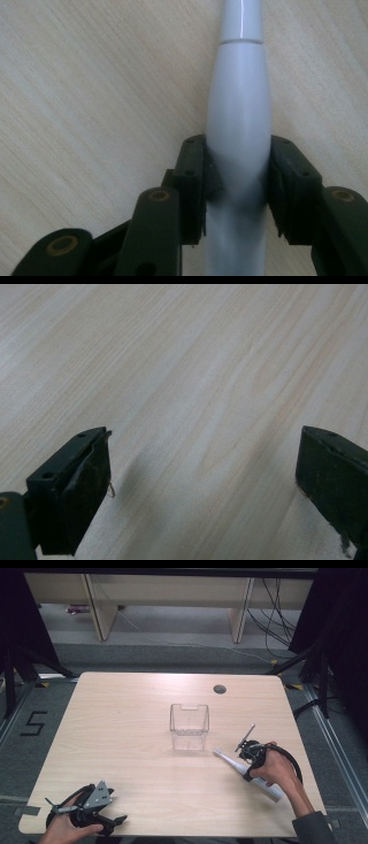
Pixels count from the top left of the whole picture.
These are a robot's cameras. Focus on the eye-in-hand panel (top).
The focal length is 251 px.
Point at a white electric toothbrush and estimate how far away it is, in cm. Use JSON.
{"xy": [239, 115], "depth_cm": 8.0}
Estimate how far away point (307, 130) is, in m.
0.114
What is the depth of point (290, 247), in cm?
12.7
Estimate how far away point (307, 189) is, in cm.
7.1
